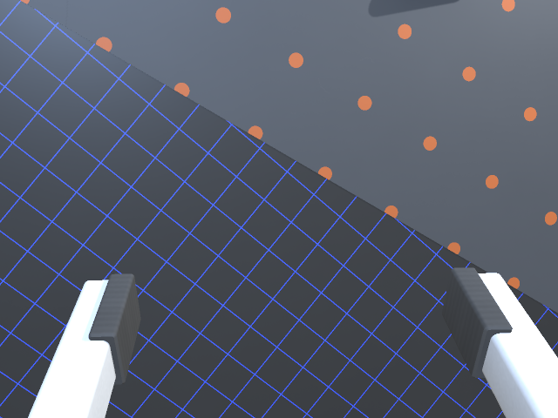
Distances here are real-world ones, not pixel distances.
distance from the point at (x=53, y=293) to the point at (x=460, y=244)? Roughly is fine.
0.26 m.

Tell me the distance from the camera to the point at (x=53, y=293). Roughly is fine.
0.31 m.

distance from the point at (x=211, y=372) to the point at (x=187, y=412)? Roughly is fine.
0.03 m.

